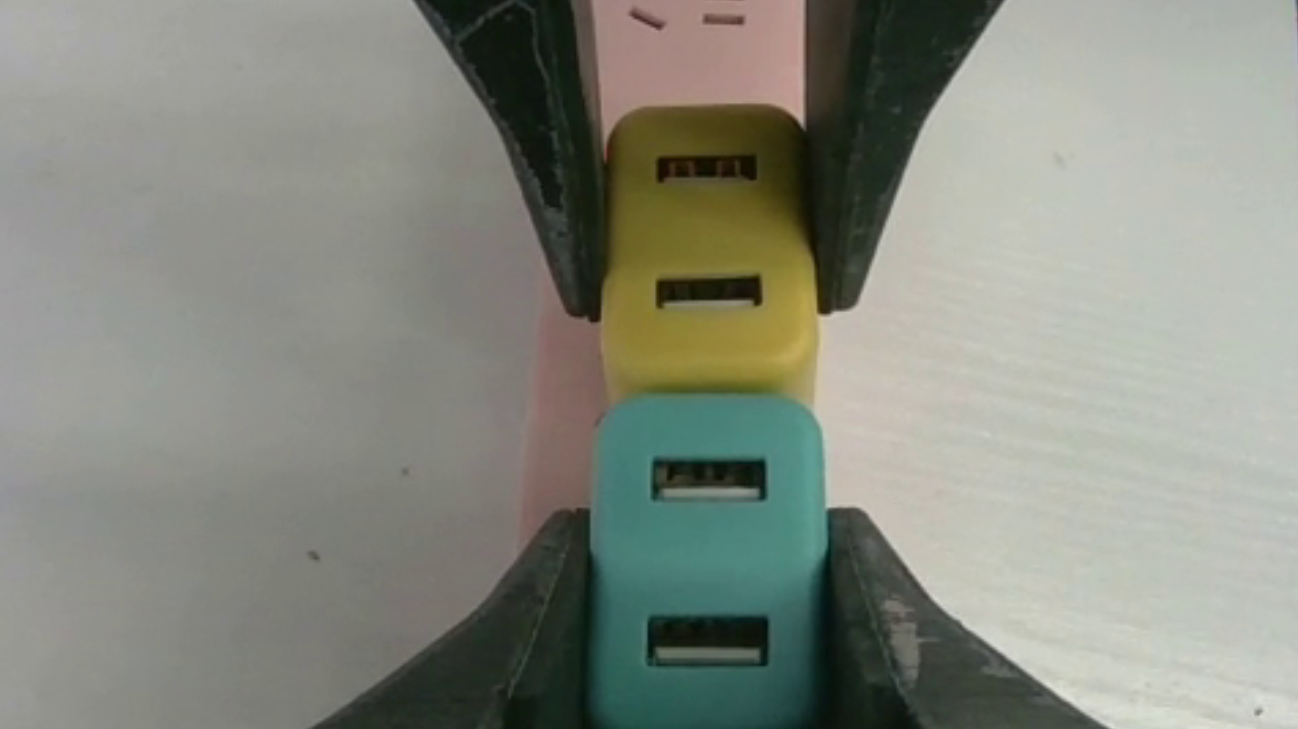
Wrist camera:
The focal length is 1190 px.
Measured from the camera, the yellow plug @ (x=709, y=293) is 141mm away.
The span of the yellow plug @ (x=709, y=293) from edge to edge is 24mm.
